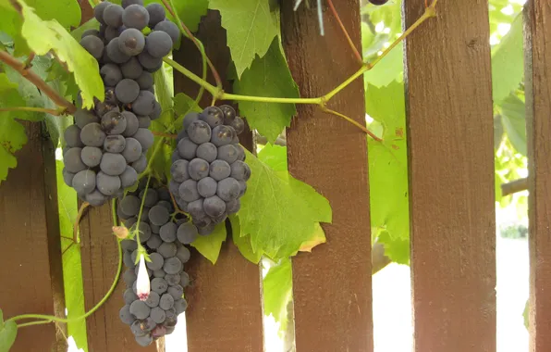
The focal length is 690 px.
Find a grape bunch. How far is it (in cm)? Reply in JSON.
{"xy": [160, 266], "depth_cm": 55.6}
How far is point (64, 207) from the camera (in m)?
0.662
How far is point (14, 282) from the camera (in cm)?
63.6
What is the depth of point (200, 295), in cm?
63.5
